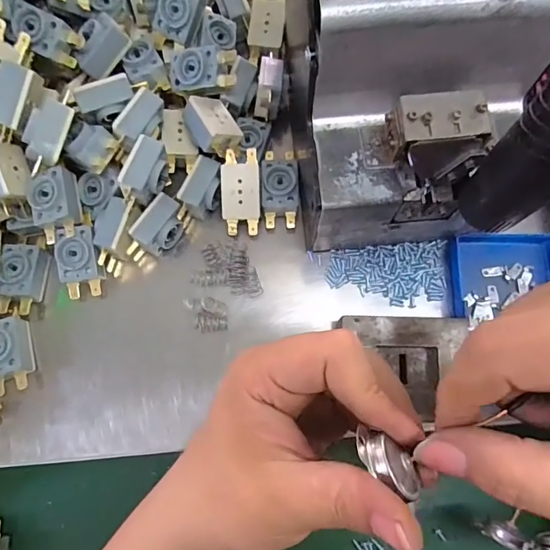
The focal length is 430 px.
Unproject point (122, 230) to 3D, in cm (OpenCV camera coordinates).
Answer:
(-10.3, -3.0, 29.1)

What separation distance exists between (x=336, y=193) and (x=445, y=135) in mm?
61

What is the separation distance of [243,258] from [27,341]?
0.16m

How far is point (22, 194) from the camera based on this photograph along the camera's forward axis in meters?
0.28

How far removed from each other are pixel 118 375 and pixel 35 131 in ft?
0.54

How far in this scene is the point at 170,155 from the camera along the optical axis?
1.029 feet

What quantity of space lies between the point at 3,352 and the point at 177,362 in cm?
11.0

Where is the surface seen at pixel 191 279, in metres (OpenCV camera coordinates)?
(-0.059, 0.003, 0.306)

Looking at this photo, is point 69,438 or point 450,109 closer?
point 450,109

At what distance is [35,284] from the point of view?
29.4 centimetres

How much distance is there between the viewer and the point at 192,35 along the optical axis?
0.32 m

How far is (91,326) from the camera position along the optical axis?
303mm

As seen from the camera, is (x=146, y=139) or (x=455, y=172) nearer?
(x=455, y=172)

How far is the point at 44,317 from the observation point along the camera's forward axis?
30.4 cm

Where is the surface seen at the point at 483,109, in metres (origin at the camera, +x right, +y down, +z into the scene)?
(0.104, -0.083, 0.222)

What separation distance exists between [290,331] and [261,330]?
0.02 metres

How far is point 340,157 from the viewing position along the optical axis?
24.4 cm

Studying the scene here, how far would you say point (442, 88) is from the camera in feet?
0.80

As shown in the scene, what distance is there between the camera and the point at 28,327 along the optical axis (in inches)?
11.63

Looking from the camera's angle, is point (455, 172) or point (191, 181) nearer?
point (455, 172)

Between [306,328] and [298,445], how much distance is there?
138 millimetres
